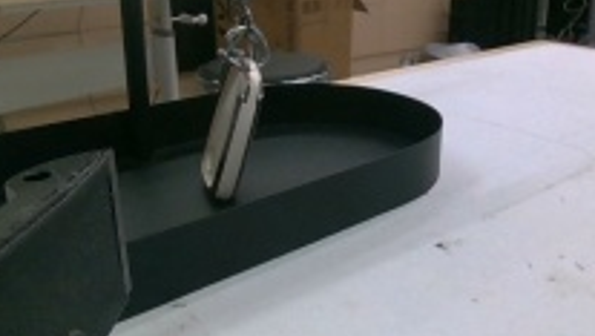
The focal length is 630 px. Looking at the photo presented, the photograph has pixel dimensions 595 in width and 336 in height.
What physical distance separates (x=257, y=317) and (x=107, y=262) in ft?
0.50

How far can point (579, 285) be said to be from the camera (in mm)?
241

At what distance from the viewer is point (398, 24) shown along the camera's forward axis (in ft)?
10.66

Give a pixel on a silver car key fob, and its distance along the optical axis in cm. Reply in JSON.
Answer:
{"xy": [231, 130], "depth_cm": 32.0}

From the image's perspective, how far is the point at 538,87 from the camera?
1.742 ft

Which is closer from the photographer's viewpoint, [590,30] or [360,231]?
[360,231]

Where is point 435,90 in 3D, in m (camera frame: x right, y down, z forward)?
(0.120, -0.068, 0.531)

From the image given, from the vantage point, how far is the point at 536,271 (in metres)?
0.25

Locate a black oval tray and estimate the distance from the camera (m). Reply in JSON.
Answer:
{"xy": [354, 176], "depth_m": 0.289}

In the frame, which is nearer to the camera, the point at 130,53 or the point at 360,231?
the point at 360,231

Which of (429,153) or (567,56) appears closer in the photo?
(429,153)

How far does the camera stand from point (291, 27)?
2277 mm

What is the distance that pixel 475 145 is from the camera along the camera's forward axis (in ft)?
1.31

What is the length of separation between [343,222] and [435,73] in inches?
13.34

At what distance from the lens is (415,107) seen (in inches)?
15.32

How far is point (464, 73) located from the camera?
0.59 meters

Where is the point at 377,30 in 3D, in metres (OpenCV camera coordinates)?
(0.422, -0.717, 3.193)

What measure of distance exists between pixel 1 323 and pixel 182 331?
6.74 inches

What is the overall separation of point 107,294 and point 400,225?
0.733 ft
